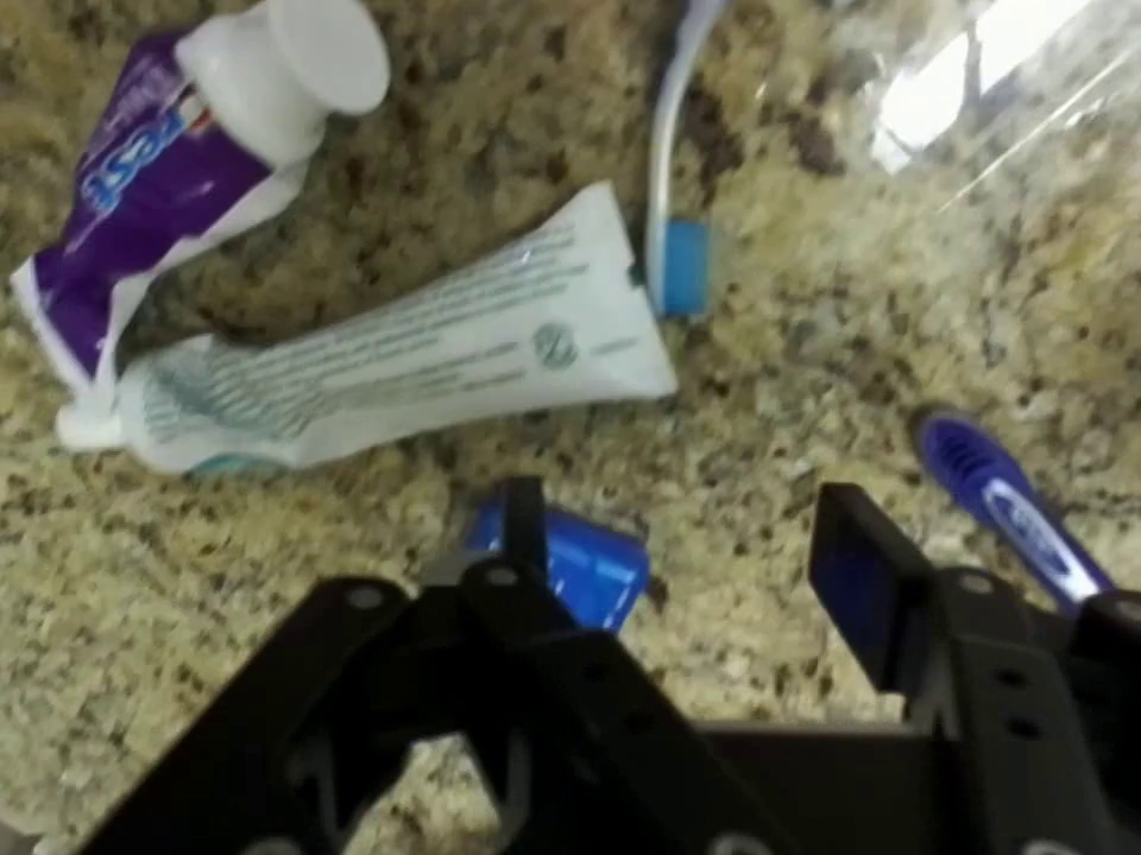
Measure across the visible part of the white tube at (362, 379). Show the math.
True size ≈ 13.6 cm
Edge pixels: (138, 455), (636, 288)
Size in the image = √((636 − 138)² + (455 − 288)²) = 525 px
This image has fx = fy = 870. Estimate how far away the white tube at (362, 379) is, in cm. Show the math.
Distance = focal length × true size ÷ size in the image = 870 × 13.6 ÷ 525 = 22.5 cm
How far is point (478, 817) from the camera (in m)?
0.315
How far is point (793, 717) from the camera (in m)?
0.273
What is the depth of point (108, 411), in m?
0.227
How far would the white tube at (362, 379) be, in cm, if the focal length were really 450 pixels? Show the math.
Distance = focal length × true size ÷ size in the image = 450 × 13.6 ÷ 525 = 11.7 cm
